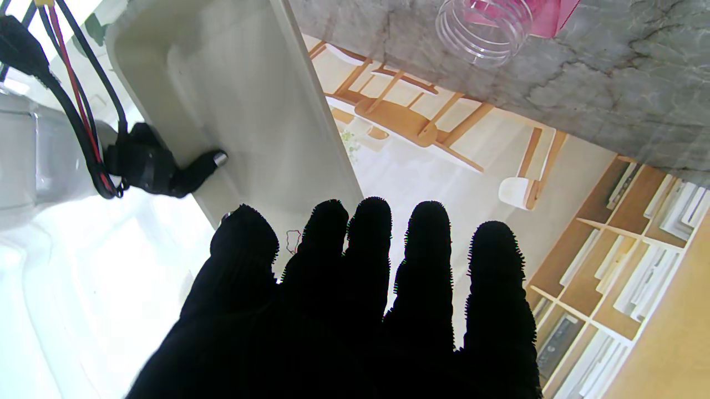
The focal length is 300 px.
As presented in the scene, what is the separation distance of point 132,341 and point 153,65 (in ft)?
1.510

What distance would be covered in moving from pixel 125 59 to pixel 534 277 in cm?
51.2

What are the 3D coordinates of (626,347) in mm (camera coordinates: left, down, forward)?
(-297, 153, 317)

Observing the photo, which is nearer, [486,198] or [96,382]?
[486,198]

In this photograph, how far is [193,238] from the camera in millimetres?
569

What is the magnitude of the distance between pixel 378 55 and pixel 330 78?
120 millimetres

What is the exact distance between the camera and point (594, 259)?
0.363 meters

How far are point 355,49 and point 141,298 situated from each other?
636 mm

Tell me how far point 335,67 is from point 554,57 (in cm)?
45.0

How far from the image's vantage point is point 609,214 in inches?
15.03

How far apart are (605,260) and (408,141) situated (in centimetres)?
31.2

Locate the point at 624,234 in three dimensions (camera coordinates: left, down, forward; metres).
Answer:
(-0.340, 0.038, 0.366)

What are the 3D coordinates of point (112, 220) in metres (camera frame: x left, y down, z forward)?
(0.522, 0.038, 0.669)

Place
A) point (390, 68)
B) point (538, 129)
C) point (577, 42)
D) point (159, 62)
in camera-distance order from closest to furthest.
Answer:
point (577, 42) → point (159, 62) → point (538, 129) → point (390, 68)

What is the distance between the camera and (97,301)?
22.76 inches

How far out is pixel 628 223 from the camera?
37.1cm

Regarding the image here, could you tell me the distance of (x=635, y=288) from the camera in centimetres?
33.8

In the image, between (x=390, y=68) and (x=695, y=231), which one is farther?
(x=390, y=68)

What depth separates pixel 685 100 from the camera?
0.899ft

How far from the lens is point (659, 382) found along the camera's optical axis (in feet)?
0.976

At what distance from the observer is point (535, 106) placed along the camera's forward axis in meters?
0.429

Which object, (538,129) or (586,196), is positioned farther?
(538,129)

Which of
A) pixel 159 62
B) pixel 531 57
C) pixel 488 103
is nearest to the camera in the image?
pixel 159 62
